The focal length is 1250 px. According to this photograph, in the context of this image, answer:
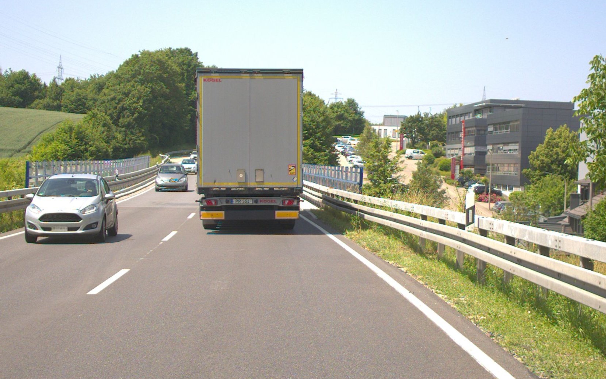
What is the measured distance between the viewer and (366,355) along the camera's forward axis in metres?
10.5

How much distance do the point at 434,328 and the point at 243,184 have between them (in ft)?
56.5

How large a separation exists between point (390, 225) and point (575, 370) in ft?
60.3

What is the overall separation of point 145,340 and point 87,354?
995 mm

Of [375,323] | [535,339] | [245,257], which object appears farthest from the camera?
[245,257]

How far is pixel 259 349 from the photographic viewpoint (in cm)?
1078

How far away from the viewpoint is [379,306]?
14.3m

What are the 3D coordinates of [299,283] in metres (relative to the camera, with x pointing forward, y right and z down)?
(16.97, -0.04, 1.27)

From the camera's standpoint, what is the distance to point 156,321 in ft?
41.6

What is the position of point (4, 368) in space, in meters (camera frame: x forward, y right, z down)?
(9.66, -2.31, 1.38)

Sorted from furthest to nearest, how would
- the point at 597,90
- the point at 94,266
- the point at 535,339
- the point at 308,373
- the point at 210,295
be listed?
the point at 597,90
the point at 94,266
the point at 210,295
the point at 535,339
the point at 308,373

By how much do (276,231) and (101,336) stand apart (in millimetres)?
19740

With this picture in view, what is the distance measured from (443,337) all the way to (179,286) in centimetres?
580

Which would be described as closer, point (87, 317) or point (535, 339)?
point (535, 339)

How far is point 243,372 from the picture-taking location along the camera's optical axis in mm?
9583

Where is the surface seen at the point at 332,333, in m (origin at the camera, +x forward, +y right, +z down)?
(11.93, 0.28, 1.37)

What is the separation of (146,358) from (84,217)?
1760 centimetres

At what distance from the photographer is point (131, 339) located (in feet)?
37.3

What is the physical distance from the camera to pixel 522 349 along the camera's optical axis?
11134 millimetres

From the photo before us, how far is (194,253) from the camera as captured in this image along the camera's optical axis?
23.1 m

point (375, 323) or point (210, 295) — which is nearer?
point (375, 323)

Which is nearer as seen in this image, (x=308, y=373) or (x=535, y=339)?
(x=308, y=373)

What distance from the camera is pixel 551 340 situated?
11726 millimetres
